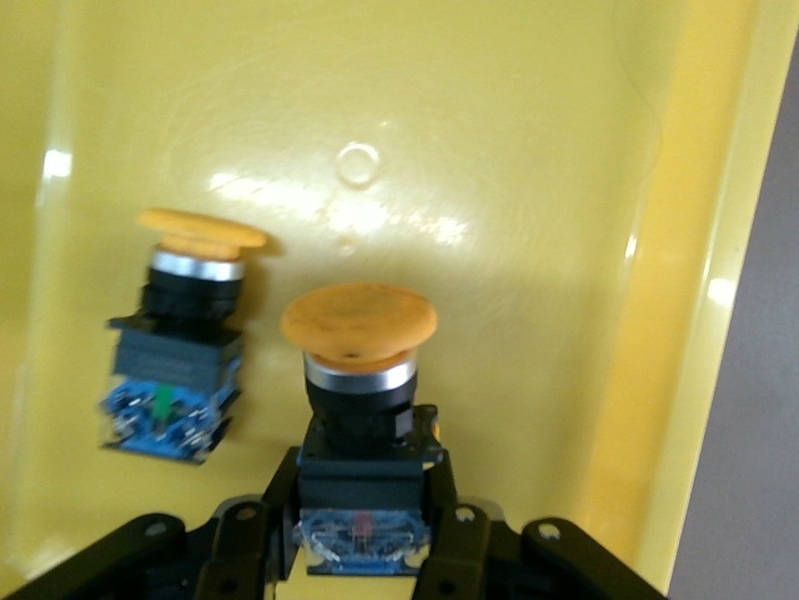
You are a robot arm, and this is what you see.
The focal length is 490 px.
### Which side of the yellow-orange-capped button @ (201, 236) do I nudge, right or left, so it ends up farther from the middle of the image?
right

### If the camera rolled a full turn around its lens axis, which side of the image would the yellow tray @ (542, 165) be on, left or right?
right

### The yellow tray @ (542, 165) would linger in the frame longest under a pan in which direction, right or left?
right

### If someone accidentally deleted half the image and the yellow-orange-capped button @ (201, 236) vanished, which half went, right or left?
left

